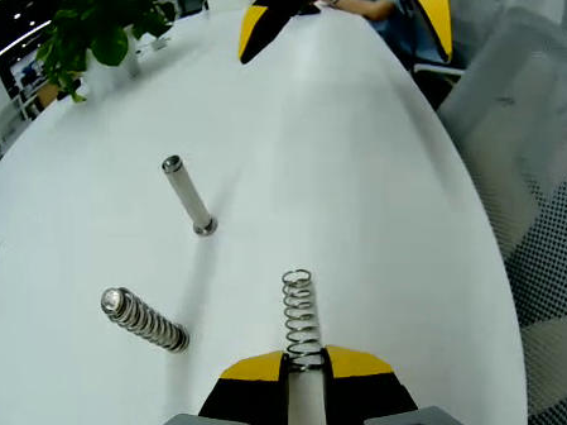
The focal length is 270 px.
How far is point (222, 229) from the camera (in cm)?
17.4
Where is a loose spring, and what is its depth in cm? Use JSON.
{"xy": [299, 319], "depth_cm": 13.4}
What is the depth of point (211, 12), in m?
0.98
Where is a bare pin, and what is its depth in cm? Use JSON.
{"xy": [187, 196], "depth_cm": 14.5}
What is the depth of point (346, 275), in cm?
14.8
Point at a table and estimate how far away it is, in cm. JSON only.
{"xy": [416, 209], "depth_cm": 17.1}
